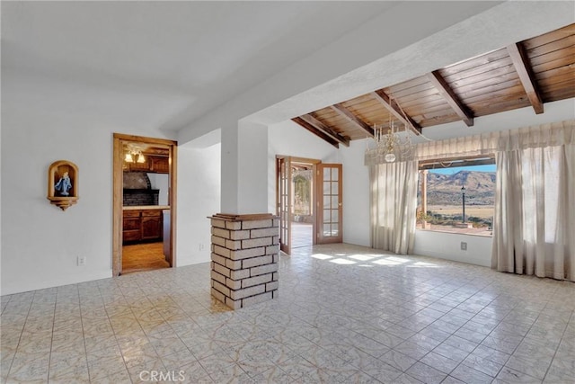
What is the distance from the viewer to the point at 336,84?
208cm

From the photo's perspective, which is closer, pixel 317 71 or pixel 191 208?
pixel 317 71

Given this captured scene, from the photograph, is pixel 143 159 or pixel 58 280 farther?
pixel 143 159

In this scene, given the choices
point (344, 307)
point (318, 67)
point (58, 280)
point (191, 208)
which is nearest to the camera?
point (318, 67)

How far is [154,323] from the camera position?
246cm

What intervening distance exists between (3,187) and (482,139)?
669cm

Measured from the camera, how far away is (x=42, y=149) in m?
3.45

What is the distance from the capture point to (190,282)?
363 cm

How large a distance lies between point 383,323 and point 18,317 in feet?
11.2

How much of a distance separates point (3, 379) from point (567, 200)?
19.6 feet

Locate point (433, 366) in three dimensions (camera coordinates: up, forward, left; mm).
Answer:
(-1187, 1848, -994)

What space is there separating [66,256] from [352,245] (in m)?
5.25

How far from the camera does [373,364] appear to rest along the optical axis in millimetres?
1856

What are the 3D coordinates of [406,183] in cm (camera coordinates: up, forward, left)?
(16, 532, -234)

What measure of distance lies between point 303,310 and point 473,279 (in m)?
2.64

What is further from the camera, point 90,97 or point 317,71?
point 90,97

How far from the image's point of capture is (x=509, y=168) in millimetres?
4125

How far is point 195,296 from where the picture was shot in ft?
10.3

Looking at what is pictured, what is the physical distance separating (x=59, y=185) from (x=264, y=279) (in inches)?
115

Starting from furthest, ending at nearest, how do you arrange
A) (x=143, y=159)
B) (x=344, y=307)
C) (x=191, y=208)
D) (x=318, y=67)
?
(x=143, y=159), (x=191, y=208), (x=344, y=307), (x=318, y=67)

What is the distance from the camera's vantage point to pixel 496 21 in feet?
4.37

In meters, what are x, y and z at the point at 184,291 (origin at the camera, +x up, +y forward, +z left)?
(-1.21, 3.28, 1.24)

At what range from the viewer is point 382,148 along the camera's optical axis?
175 inches
